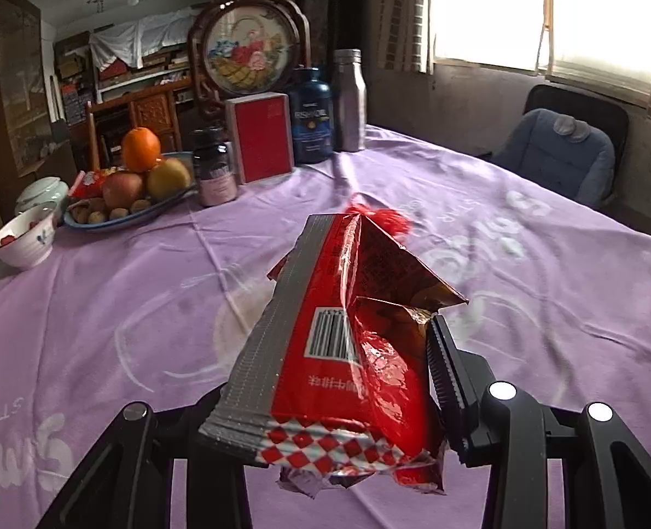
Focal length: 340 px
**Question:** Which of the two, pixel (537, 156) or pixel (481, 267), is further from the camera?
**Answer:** Pixel (537, 156).

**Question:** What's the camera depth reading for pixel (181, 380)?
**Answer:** 0.240 m.

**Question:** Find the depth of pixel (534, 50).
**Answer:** 0.873 m.

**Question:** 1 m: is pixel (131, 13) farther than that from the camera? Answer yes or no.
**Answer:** Yes.

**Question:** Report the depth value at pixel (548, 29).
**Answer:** 0.772 m.

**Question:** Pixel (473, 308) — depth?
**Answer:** 0.278 m.

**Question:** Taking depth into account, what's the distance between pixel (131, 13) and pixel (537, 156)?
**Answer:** 5.169 m.

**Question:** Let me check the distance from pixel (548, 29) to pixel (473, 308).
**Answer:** 1.185 m.

